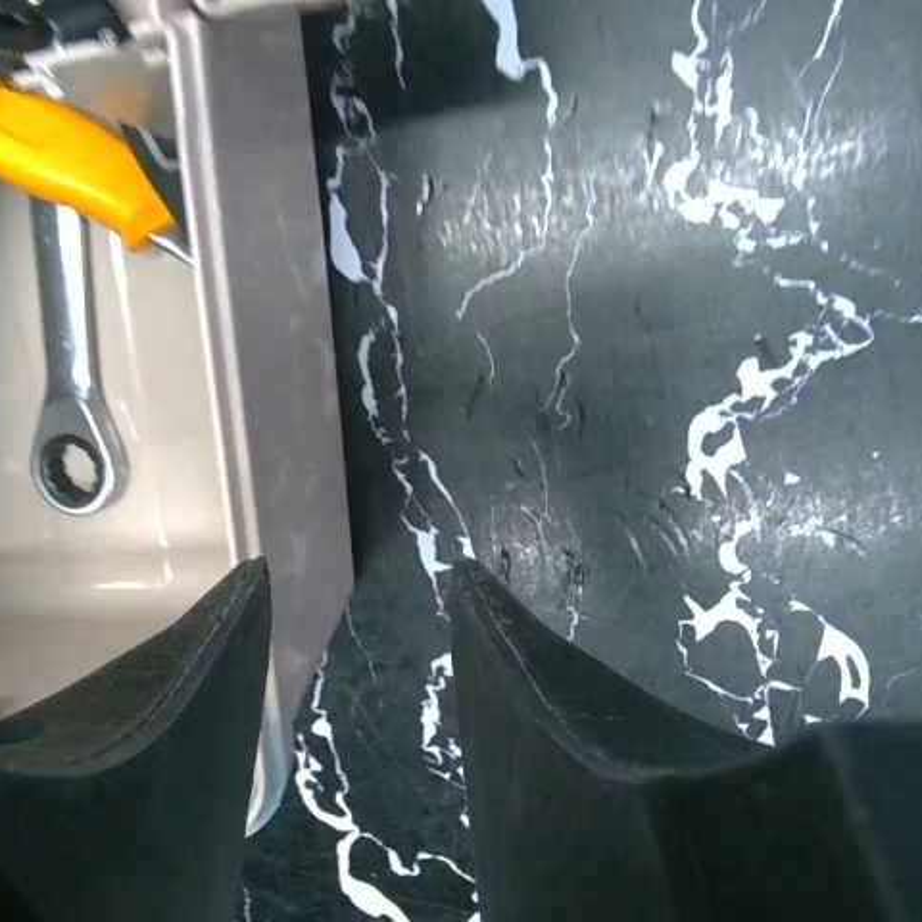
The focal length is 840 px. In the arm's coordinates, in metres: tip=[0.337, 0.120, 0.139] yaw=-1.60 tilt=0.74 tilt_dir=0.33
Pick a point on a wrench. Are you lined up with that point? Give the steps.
Wrench: at (75, 421)
Where the gripper would land if it went straight down: (455, 456)
Error right in the picture ~ -0.127 m
Error up in the picture ~ 0.008 m
Picture right, in the arm's axes = (cos(yaw), sin(yaw)) = (cos(-1.60), sin(-1.60)) = (-0.029, -1.000)
Picture up, in the arm's axes = (-sin(yaw), cos(yaw)) = (1.000, -0.029)
Move = error right * picture right + error up * picture up = -0.127 * (-0.029, -1.000) + 0.008 * (1.000, -0.029) = (0.012, 0.127) m
Goal = tip + move = (0.337, 0.120) + (0.012, 0.127) = (0.349, 0.247) m
Length of the move = sqrt(0.012**2 + 0.127**2) = 0.128 m
Lined up (within 0.02 m)? 0.128 >= 0.02, so no
